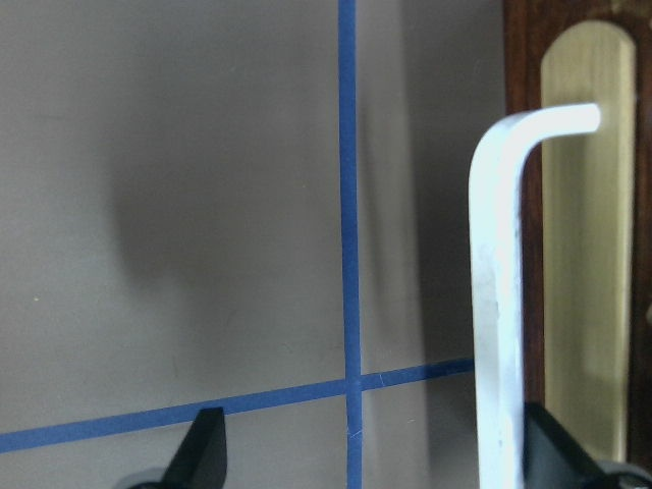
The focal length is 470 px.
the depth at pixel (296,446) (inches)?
Approx. 11in
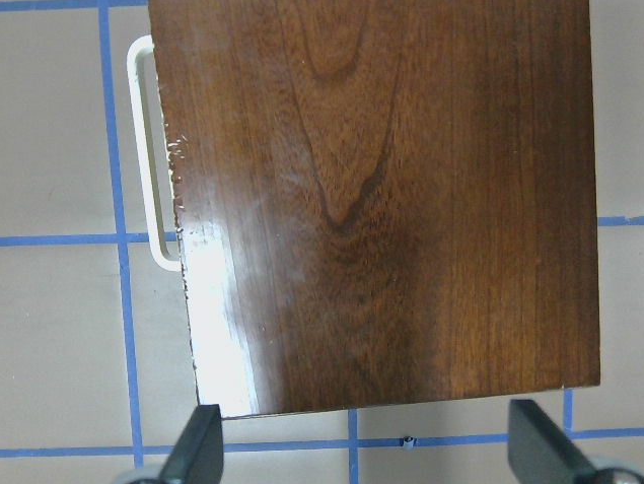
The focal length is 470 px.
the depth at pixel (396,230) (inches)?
Approx. 12in
